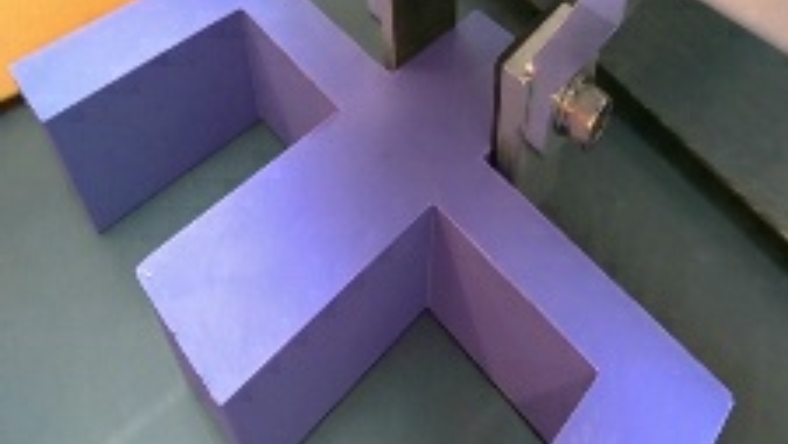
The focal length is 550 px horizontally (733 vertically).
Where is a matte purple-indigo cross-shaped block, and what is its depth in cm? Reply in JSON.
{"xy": [386, 208], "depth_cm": 12.0}
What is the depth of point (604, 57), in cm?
17.8
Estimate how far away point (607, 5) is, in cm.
10.3
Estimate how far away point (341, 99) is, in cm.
13.6
